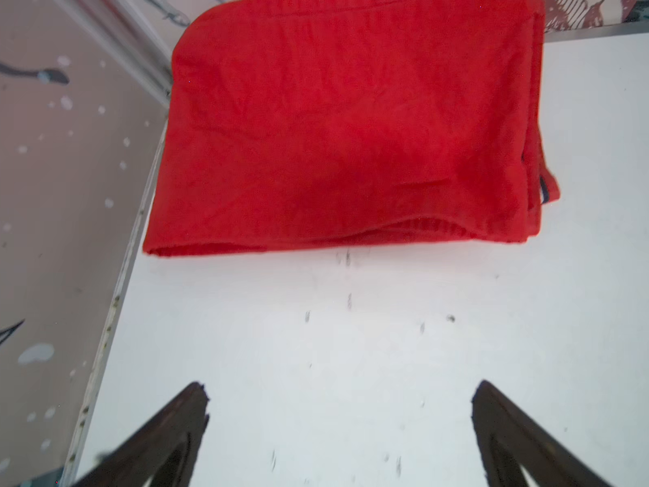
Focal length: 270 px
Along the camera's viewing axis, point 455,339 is 21.5 centimetres out.
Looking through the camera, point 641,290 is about 19.3 centimetres away.
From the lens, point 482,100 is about 21.0 centimetres away.
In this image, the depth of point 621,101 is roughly 22.8 centimetres.
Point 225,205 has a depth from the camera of 25.1 centimetres.
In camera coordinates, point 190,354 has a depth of 26.6 centimetres.
